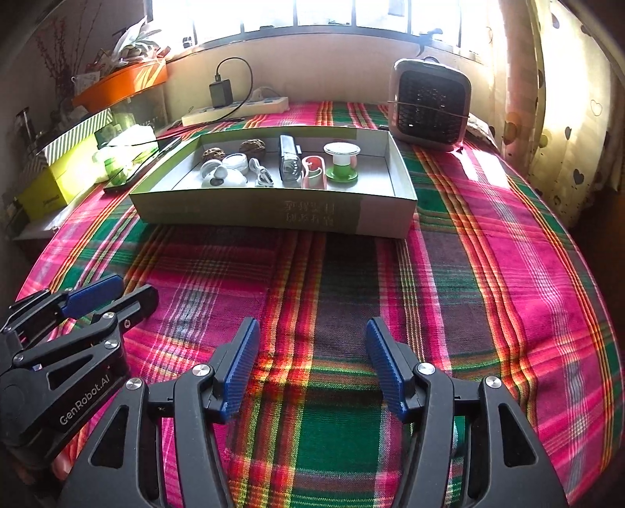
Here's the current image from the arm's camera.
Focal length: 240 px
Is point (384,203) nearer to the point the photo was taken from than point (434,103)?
Yes
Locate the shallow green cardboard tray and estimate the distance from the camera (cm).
(274,213), 16.7 cm
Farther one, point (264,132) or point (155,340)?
Point (264,132)
